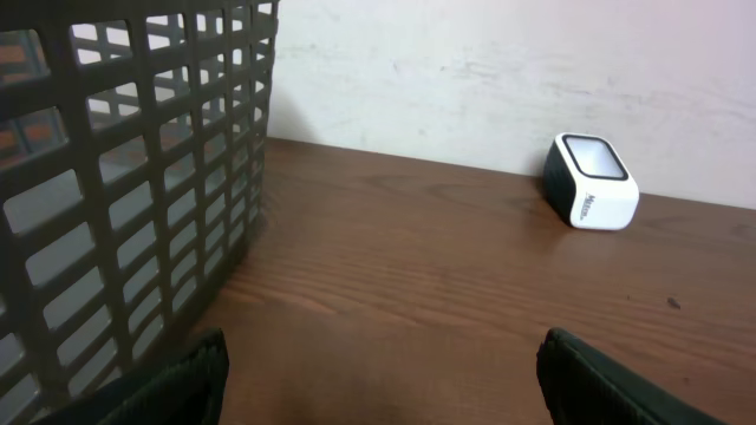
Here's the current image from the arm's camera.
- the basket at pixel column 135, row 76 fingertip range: 6 in
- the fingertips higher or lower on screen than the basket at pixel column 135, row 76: lower
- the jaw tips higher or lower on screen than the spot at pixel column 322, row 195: lower
